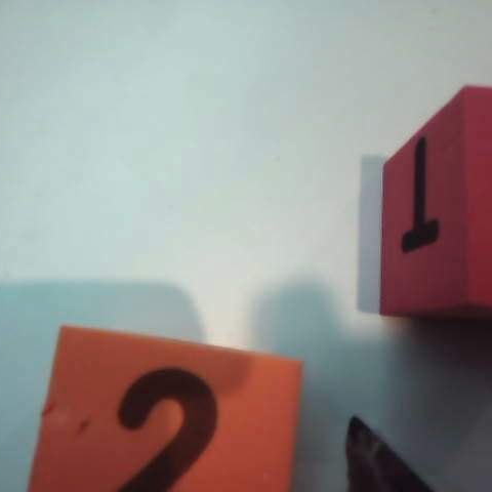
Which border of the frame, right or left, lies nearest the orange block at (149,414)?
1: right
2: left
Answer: 2
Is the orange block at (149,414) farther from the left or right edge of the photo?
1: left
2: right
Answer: 2
